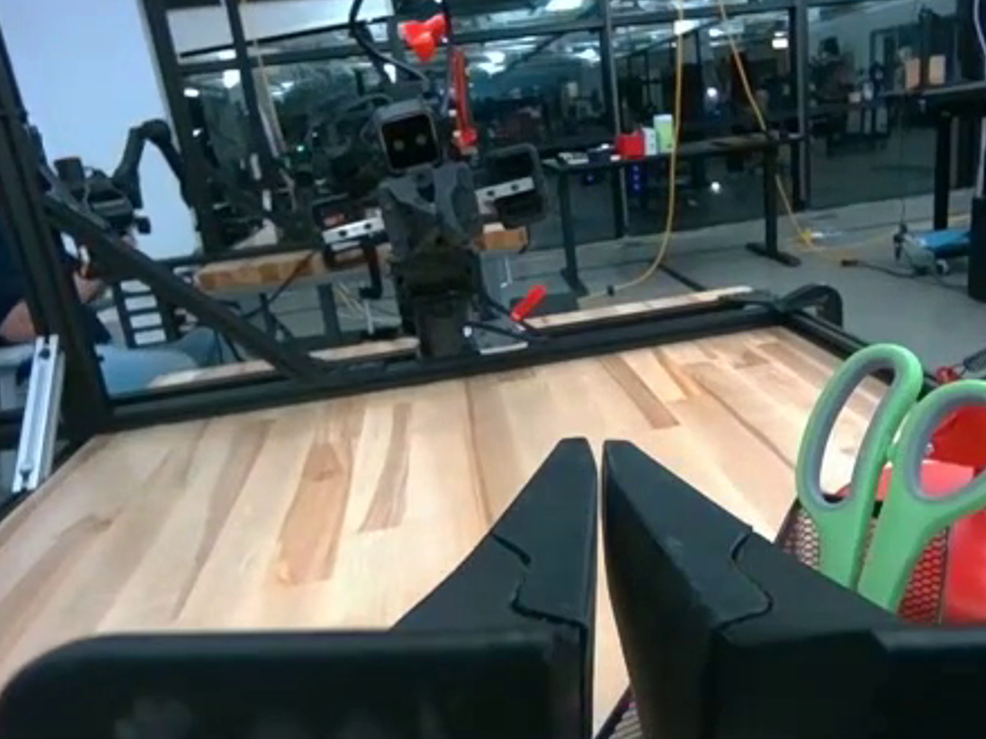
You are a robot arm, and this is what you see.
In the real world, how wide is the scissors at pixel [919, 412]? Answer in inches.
3.1 inches

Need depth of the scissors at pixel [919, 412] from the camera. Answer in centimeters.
26.3 centimeters

